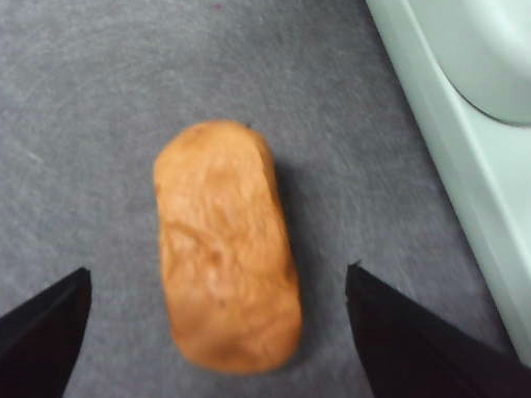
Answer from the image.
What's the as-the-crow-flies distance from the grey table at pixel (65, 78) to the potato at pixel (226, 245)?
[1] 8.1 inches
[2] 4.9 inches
2
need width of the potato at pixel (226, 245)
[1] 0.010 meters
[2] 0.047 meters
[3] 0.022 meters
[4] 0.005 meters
2
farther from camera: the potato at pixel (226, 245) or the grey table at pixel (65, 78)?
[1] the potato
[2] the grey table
2
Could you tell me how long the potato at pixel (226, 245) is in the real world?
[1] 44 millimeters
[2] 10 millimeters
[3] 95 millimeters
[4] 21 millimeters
3
